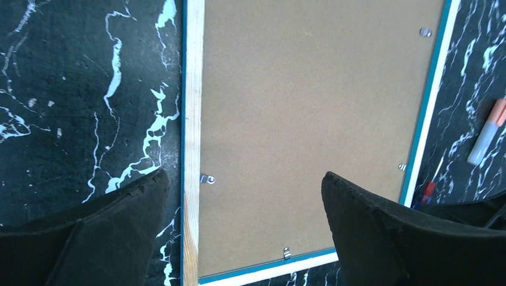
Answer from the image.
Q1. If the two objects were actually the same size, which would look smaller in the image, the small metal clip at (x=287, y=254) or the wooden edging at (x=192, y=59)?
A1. The small metal clip.

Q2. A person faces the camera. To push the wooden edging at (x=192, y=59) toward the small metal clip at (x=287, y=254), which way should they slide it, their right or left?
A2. Left.

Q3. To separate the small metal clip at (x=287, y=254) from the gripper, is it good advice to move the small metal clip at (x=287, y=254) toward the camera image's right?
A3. Yes.

